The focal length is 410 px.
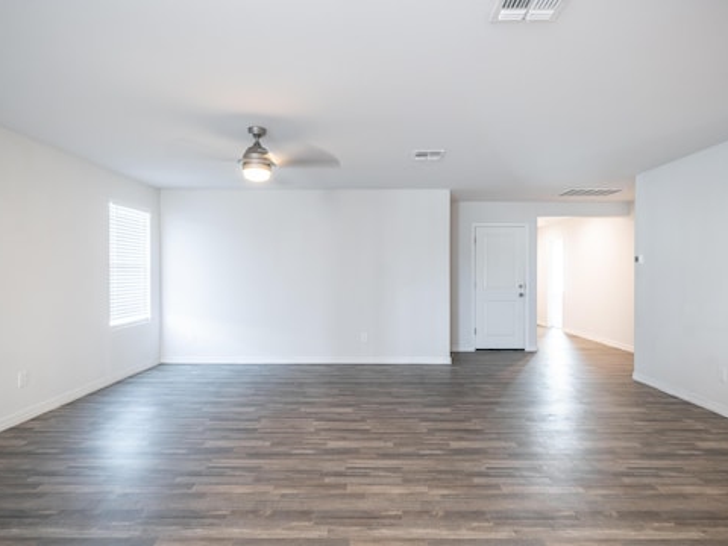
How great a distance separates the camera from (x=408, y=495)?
7.91 ft

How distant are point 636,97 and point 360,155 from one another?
238 cm

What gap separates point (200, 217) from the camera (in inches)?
235

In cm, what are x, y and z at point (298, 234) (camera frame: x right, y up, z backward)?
(-96, 57, -599)

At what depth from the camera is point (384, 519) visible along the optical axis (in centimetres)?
219

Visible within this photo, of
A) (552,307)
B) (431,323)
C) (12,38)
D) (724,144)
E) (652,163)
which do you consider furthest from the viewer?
(552,307)

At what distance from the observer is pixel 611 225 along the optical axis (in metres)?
7.32

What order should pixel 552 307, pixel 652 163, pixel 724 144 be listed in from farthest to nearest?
pixel 552 307 > pixel 652 163 > pixel 724 144

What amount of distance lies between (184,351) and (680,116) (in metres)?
6.31

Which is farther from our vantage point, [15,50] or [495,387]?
[495,387]

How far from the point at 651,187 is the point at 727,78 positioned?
2.54 meters

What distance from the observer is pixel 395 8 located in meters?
1.82

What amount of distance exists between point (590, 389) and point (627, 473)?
2.12 m

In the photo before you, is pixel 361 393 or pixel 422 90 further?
pixel 361 393

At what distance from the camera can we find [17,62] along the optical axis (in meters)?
2.40

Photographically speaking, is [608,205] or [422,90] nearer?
[422,90]

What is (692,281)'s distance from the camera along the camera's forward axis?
4076mm

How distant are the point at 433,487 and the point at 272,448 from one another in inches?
50.2

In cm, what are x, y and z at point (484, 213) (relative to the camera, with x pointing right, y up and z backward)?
(214, 105, -706)

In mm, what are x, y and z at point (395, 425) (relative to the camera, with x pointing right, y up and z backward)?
(279, -1336, -3540)

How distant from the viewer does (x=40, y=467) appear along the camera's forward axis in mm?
2842

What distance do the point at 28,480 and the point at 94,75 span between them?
2.58 metres

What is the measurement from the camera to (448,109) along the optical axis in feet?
9.62
